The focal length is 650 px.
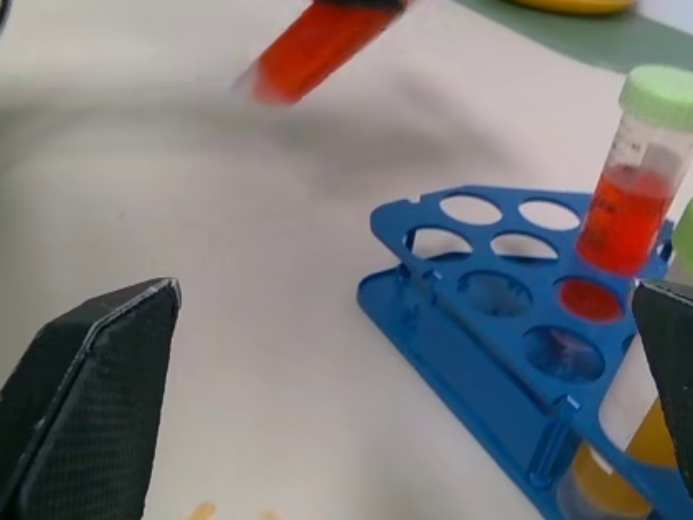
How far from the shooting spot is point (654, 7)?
2.460ft

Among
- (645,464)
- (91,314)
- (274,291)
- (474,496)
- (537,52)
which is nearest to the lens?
(91,314)

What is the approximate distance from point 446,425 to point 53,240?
0.665 ft

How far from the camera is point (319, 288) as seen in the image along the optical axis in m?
0.30

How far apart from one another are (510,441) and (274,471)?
8.1 centimetres

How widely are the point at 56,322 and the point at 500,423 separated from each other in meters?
0.18

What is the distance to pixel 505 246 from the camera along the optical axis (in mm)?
278

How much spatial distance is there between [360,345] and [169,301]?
0.19m

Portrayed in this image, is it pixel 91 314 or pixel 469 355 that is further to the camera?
pixel 469 355

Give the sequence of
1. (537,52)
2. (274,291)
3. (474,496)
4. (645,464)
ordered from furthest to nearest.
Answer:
1. (537,52)
2. (274,291)
3. (474,496)
4. (645,464)

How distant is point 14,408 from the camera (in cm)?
6.2

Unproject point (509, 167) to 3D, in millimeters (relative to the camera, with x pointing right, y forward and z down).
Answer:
(104, 415, -59)

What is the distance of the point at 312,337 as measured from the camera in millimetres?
280

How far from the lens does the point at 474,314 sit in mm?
224

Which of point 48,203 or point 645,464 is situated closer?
point 645,464

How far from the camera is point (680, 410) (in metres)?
0.09

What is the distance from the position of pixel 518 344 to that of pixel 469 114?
0.29m

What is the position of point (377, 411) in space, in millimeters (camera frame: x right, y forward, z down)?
(12, 251, 58)

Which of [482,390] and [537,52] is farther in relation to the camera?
[537,52]

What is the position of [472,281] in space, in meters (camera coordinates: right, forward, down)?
(0.049, 0.251, 0.008)

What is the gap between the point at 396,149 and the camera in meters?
0.42

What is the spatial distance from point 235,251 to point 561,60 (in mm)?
433

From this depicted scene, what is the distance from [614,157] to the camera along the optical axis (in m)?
0.24
